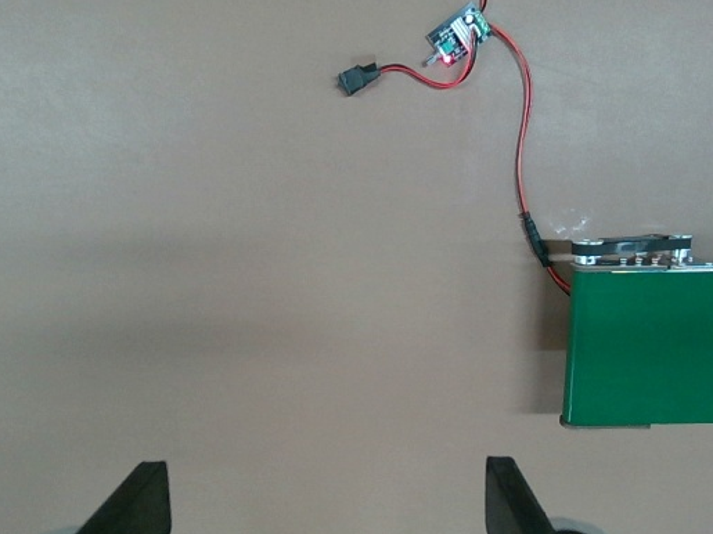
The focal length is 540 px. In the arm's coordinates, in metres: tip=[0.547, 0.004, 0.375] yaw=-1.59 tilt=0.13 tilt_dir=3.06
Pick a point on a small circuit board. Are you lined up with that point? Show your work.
Small circuit board: pixel (453, 38)
Going straight down, the gripper lands at: (357, 247)
Gap right in the picture ≈ 0.092 m
Gap up in the picture ≈ 0.195 m
Picture right, in the arm's axes = (cos(yaw), sin(yaw)) = (cos(-1.59), sin(-1.59)) = (-0.019, -1.000)
Picture up, in the arm's axes = (-sin(yaw), cos(yaw)) = (1.000, -0.019)
Move = gap right * picture right + gap up * picture up = 0.092 * (-0.019, -1.000) + 0.195 * (1.000, -0.019) = (0.193, -0.096) m
Goal = tip + move = (0.547, 0.004) + (0.193, -0.096) = (0.740, -0.092) m
Length of the move = sqrt(0.193^2 + (-0.096)^2) = 0.216 m
Lined up (within 0.02 m)? 0.216 >= 0.02, so no
